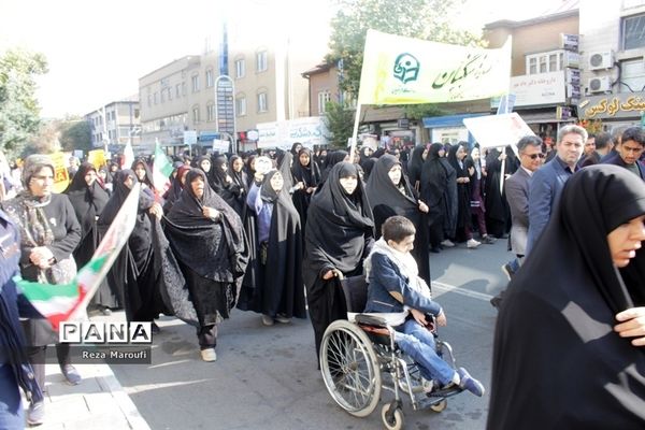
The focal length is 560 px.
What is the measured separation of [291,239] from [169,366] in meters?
1.78

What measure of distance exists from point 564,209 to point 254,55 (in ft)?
122

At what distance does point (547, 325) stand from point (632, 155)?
158 inches

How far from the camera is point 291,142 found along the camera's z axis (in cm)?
2342

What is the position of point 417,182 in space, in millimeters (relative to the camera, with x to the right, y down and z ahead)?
(1587, -547, 9367)

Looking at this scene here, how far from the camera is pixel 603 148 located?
6.57 m

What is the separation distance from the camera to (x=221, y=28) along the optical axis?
1275 inches

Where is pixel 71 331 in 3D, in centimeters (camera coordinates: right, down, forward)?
(-180, 84, 404)

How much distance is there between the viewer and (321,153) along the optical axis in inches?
642

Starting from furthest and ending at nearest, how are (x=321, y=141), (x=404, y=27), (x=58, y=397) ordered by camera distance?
(x=321, y=141) → (x=404, y=27) → (x=58, y=397)

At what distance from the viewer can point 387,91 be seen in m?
6.15

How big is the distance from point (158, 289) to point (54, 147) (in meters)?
6.51

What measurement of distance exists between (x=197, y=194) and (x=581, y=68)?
18633 mm

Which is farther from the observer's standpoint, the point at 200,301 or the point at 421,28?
the point at 421,28

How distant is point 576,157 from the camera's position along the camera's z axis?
13.8ft

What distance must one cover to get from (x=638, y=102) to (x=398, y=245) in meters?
16.7

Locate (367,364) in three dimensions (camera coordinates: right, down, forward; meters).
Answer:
(0.29, 0.96, 3.59)

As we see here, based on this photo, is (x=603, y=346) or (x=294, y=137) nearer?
(x=603, y=346)

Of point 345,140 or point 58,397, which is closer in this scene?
point 58,397

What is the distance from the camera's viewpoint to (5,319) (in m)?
2.54

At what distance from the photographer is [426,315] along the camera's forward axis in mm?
3777

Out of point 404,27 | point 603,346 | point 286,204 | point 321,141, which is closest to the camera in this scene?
point 603,346

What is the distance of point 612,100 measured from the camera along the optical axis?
17875 millimetres
